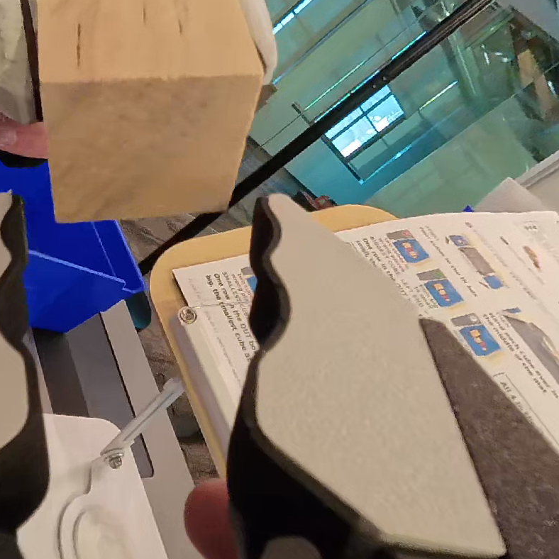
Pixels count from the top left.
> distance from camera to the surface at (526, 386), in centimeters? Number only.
46.0
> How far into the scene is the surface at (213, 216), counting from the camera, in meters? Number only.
2.034
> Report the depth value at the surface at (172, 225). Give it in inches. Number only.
128.8
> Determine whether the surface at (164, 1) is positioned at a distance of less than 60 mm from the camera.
No
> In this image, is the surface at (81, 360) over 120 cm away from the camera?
No
